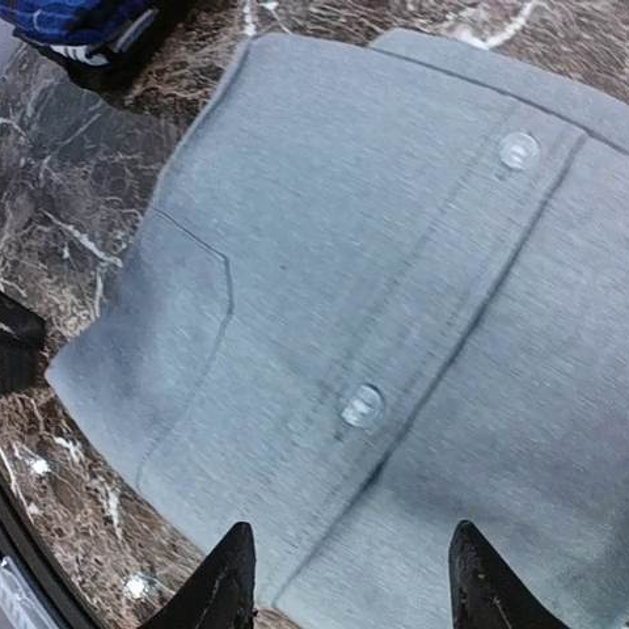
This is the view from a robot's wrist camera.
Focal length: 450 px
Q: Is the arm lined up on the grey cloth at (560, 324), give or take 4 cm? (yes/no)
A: No
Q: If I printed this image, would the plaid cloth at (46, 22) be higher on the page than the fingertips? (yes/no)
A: Yes
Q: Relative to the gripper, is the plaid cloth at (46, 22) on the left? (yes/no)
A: Yes
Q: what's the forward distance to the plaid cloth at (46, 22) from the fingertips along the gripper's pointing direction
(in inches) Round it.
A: 7 in
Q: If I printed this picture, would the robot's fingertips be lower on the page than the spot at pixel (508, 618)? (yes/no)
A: No
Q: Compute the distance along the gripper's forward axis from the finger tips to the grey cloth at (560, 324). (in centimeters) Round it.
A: 4 cm
